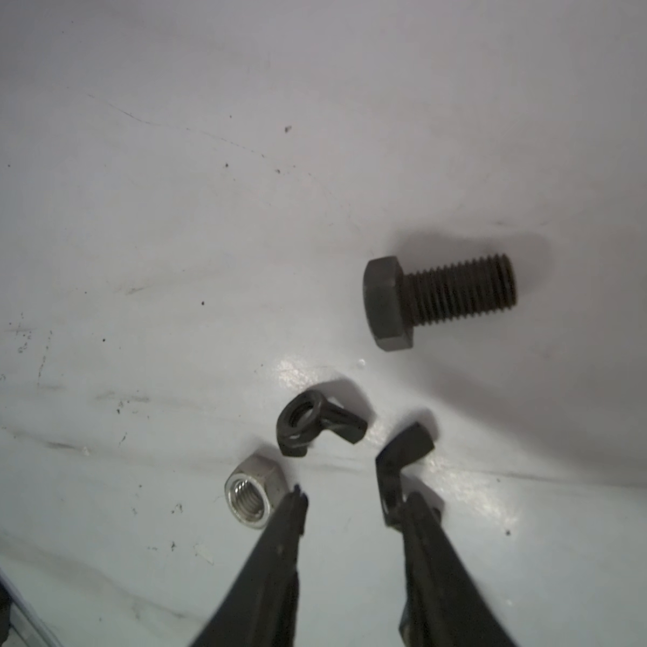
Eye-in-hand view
<question>Question for the scene: gripper goes 0.057 meters ahead in its facing direction — is the shiny silver hex nut @ column 256, row 483 still beyond it?
A: Yes B: No</question>
<answer>B: No</answer>
<question>Quick one: lateral offset from the jaws to the shiny silver hex nut @ column 256, row 483?
A: right: 0.036 meters B: left: 0.036 meters</question>
<answer>B: left: 0.036 meters</answer>
<question>Quick check: fingertips to the black hex-head bolt @ column 468, row 288, along the approach axis, how far?
A: 0.026 meters B: 0.058 meters C: 0.126 meters</question>
<answer>A: 0.026 meters</answer>
